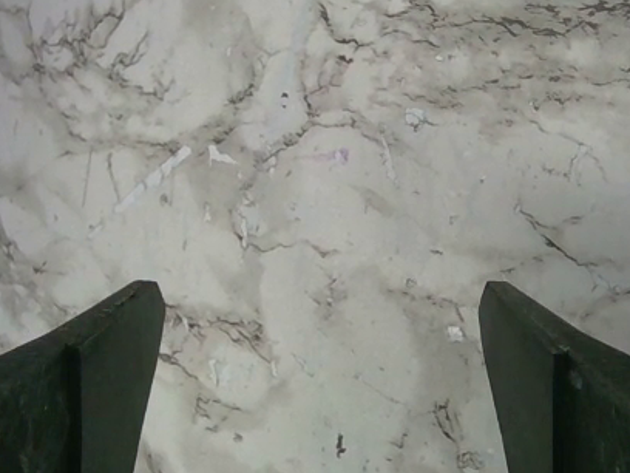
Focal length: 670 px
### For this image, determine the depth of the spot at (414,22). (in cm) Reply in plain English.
The camera sees the spot at (414,22) at a depth of 23 centimetres.

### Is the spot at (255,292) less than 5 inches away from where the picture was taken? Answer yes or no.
No

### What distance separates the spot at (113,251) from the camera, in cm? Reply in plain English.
The spot at (113,251) has a depth from the camera of 34 centimetres.

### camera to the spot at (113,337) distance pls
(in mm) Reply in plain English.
The spot at (113,337) lies at roughly 119 millimetres from the camera.

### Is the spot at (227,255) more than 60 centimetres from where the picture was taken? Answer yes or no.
No

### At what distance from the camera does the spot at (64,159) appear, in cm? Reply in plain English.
The estimated depth of the spot at (64,159) from the camera is 37 centimetres.

